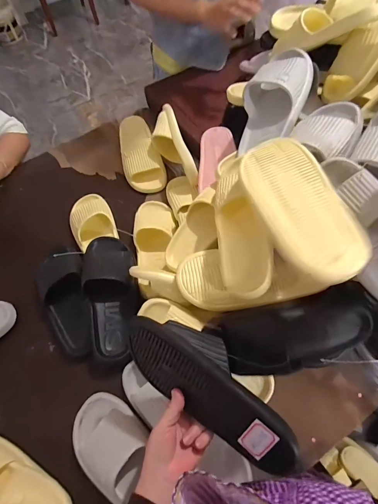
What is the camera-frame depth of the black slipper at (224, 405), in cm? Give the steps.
Edges: (131, 321), (298, 452)
Actual size across the view ≈ 30.4 cm
Size in the image = √((298 − 131)² + (452 − 321)²) = 212 px
Focal length ≈ 300 px
Depth = focal length × actual size / size in the image = 300 × 30.4 / 212 = 43.0 cm
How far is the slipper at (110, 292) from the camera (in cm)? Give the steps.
Edges: (102, 236), (120, 364)
Actual size across the view ≈ 26.7 cm
Size in the image = √((120 − 102)² + (364 − 236)²) = 129 px
Depth = focal length × actual size / size in the image = 300 × 26.7 / 129 = 62.1 cm
